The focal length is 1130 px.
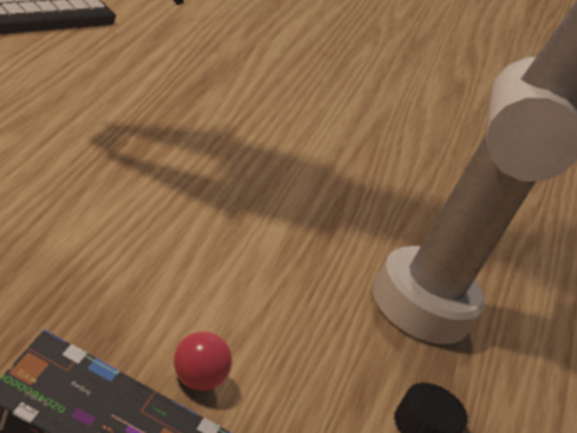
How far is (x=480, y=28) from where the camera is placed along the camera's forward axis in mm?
1486

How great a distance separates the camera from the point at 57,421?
23.24 inches

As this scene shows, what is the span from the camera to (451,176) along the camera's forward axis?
1136mm

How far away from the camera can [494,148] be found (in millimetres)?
807

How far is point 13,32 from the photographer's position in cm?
103.5

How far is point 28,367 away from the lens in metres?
0.613

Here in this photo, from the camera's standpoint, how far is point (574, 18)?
0.773 metres

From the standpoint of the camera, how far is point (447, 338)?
2.938ft

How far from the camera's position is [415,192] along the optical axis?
1.082 m
